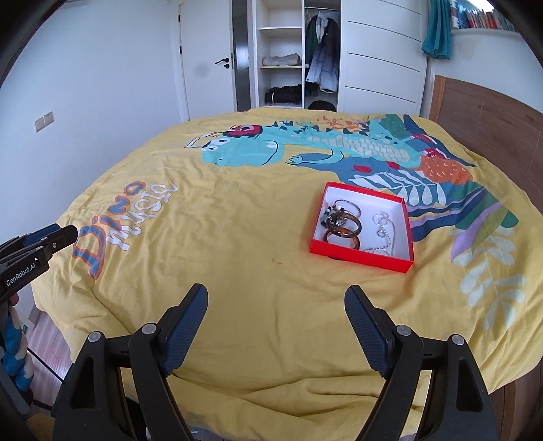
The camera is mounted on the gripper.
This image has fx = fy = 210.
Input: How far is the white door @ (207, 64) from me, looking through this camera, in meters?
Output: 1.545m
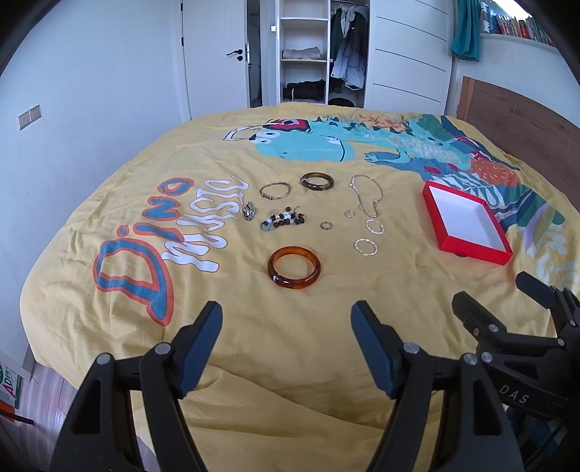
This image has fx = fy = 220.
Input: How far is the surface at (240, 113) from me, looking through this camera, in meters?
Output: 1.081m
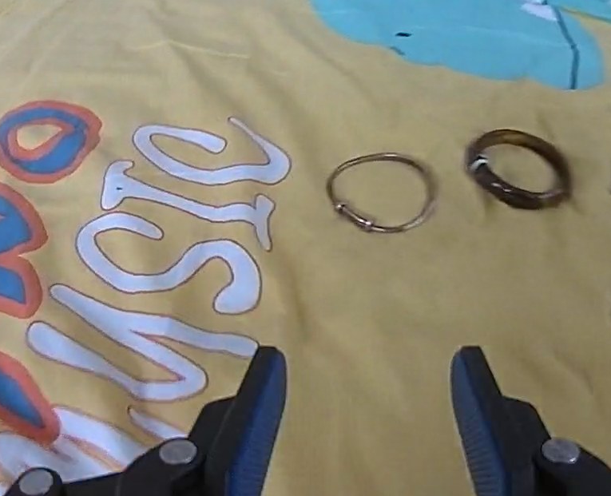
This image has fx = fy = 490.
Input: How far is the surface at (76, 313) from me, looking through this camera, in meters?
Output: 0.235m
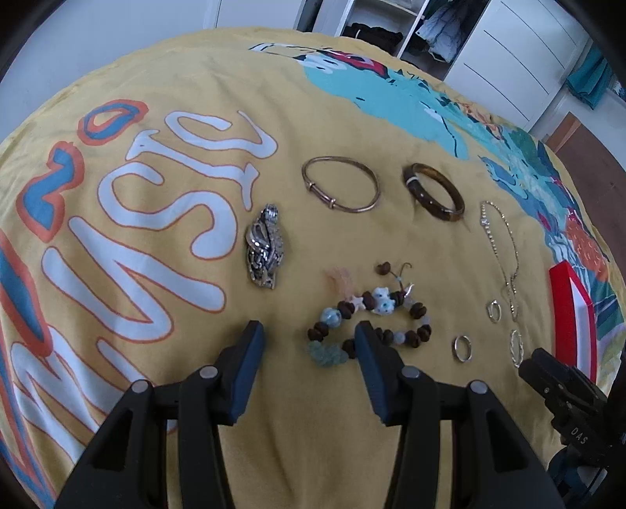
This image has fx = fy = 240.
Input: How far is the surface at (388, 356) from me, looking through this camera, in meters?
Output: 0.086m
